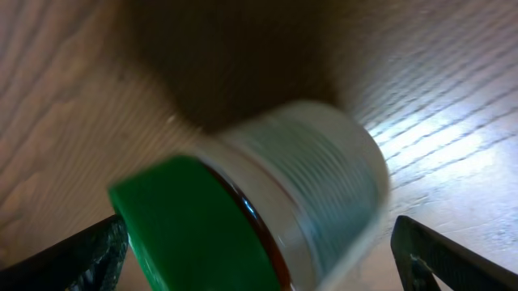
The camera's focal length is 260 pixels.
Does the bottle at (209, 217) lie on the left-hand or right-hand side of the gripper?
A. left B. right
A
